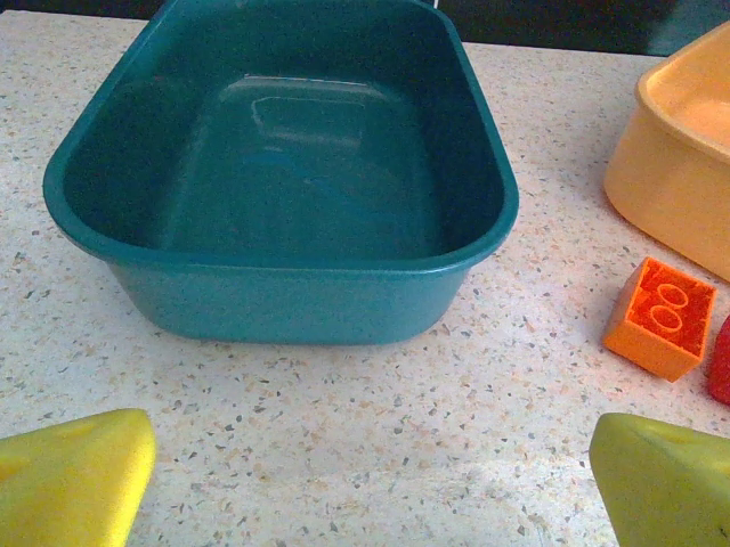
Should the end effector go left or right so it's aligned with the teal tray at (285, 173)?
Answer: I'm going with left.
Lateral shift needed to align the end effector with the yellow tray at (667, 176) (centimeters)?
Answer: 14.8 centimeters to the right.
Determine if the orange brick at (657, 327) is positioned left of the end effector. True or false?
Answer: false
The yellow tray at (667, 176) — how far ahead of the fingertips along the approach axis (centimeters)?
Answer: About 15.4 centimeters.
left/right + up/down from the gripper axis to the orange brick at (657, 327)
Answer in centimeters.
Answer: Shift 12.0 centimeters to the right and 3.2 centimeters down.
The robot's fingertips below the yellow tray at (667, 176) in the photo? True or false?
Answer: True.
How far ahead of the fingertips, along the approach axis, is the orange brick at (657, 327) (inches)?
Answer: Approximately 3.5 inches.
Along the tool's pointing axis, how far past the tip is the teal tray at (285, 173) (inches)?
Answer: Roughly 7.4 inches.
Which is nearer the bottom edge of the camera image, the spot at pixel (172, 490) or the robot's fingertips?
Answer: The spot at pixel (172, 490) is closer to the bottom edge than the robot's fingertips.
